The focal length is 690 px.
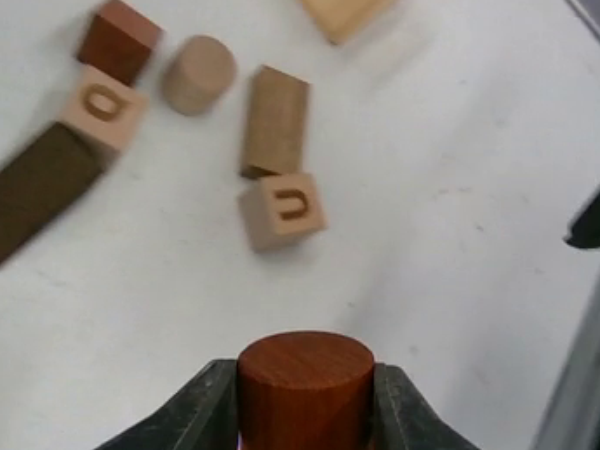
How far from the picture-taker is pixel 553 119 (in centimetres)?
50.6

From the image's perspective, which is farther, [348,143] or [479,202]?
[479,202]

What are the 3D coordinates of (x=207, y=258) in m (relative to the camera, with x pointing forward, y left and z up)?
(0.343, 0.046, -0.017)

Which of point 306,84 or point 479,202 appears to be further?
point 479,202

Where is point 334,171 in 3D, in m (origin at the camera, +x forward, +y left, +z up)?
(0.395, -0.020, 0.030)

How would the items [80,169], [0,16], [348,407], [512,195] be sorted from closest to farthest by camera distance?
[348,407] → [80,169] → [0,16] → [512,195]

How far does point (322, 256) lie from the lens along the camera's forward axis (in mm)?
375

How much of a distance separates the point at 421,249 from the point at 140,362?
184 mm

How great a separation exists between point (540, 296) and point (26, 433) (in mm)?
326

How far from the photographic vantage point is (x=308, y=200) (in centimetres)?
34.5

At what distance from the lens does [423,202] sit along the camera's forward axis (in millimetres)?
421

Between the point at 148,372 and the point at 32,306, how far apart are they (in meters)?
0.058

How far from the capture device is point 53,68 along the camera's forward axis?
0.332 m

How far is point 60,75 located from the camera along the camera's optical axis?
0.333 m

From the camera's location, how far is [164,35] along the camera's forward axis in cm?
36.6

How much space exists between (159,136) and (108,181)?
0.037 metres

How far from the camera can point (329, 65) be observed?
0.415 metres

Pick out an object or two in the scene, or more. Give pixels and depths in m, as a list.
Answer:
- dark wedge [21, 195]: 0.294 m
- reddish cube [117, 39]: 0.314 m
- tan cylinder [199, 73]: 0.335 m
- reddish-brown cylinder [305, 438]: 0.129 m
